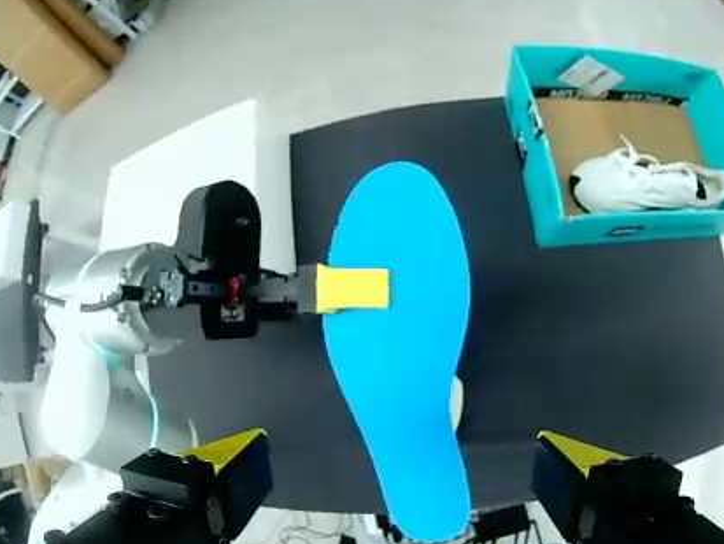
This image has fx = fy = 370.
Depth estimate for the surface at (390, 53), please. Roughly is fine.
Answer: 1579 mm
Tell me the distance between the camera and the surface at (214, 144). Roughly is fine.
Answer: 562 mm
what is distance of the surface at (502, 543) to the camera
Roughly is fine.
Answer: 988 mm
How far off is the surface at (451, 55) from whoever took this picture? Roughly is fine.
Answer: 1492 mm
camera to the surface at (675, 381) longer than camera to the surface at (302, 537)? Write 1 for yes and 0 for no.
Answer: 0
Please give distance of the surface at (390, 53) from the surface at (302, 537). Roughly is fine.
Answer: 2251 mm
